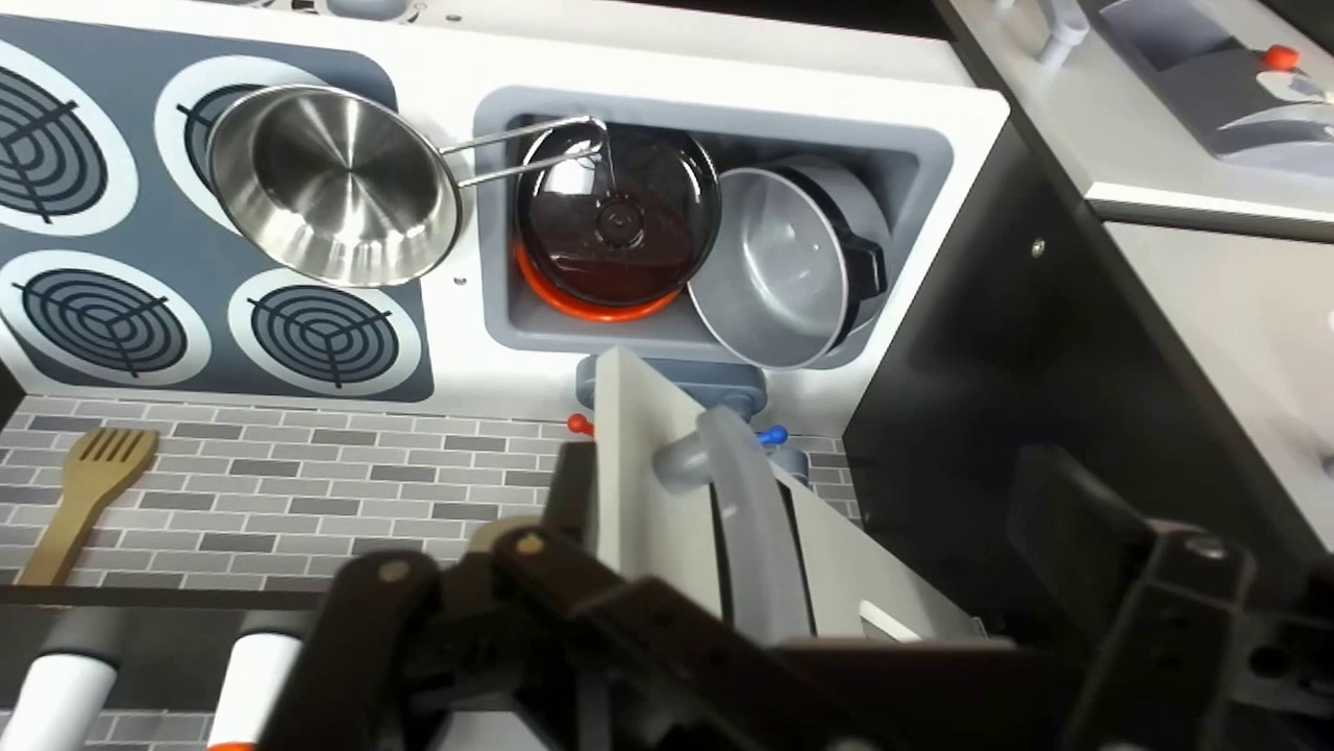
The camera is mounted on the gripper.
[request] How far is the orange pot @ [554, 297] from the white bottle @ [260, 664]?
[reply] 0.258m
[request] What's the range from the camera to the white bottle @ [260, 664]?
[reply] 0.328m
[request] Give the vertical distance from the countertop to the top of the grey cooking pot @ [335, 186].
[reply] 0.029m
